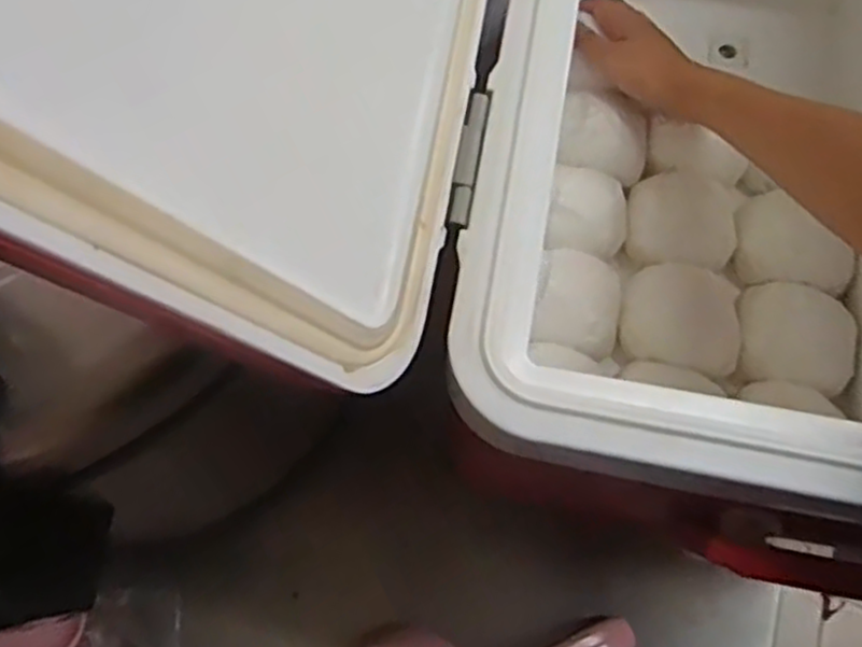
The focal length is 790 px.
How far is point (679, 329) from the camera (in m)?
0.546
